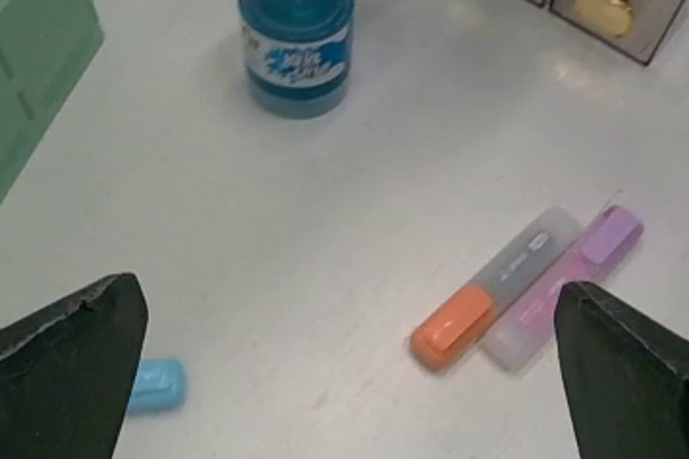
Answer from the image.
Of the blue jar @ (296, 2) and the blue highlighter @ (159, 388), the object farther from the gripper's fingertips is the blue jar.
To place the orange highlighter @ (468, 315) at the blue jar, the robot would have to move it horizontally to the left in the image.
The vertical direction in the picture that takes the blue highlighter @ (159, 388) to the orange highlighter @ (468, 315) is up.
